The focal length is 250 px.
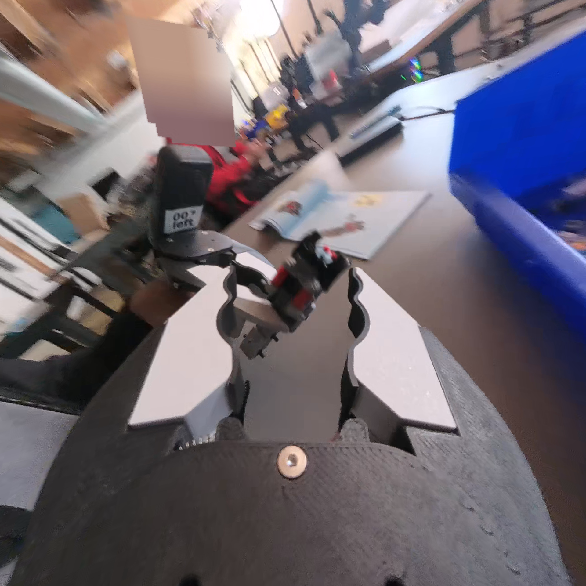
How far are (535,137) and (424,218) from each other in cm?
10.3

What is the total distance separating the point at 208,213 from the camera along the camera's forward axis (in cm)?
136.4

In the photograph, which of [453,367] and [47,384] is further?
[47,384]

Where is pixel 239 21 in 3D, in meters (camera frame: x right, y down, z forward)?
(-1.070, -5.463, 4.942)

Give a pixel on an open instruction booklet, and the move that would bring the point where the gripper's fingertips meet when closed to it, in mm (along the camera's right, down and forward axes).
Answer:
(341, 219), offset (76, -98, 222)

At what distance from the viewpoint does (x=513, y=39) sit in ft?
3.879

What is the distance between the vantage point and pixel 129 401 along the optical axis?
0.065 metres

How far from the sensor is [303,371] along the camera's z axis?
228mm

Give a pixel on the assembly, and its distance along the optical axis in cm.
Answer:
(303, 282), 16.8 cm

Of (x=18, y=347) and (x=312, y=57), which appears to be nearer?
(x=312, y=57)

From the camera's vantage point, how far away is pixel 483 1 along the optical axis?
1068 mm

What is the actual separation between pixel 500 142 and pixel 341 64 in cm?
153.6

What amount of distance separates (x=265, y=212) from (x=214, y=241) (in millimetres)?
351

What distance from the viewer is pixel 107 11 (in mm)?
3909

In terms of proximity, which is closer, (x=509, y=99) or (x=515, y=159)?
(x=509, y=99)

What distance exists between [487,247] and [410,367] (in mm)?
203

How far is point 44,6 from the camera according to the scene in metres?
3.515

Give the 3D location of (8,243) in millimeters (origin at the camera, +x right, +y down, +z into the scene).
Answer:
(-5246, -910, 4537)

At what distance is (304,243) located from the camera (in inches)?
6.51
